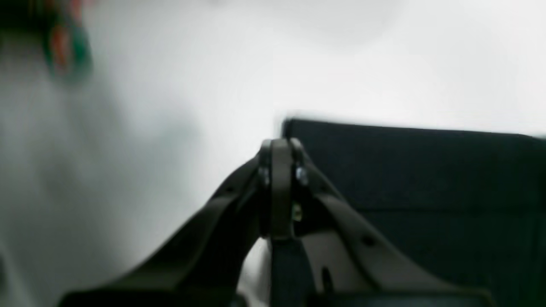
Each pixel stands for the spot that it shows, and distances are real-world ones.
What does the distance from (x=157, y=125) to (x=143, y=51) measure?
103 millimetres

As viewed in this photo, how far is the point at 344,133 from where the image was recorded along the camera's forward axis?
231mm

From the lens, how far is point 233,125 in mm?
258

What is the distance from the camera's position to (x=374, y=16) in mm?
242

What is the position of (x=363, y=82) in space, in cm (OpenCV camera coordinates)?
(8.8, -7.5, 23.8)

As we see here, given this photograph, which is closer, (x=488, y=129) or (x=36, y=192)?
(x=488, y=129)

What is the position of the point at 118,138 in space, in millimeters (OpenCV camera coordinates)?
(-196, -21, 285)

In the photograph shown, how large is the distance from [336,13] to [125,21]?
0.276 m

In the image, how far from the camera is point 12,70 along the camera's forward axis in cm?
30.9

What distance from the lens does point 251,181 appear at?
0.094m

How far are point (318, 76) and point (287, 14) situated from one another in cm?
8.4

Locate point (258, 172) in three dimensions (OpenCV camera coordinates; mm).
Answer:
(-8, 7, 98)

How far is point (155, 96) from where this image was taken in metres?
0.283

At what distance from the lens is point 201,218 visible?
73mm

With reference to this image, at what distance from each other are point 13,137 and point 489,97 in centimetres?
56.6

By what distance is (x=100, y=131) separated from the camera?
0.956 ft

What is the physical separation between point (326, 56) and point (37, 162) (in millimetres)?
392

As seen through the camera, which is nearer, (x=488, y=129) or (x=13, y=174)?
(x=488, y=129)

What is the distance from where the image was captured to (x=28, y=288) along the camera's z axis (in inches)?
10.98

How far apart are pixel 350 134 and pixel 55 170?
369mm
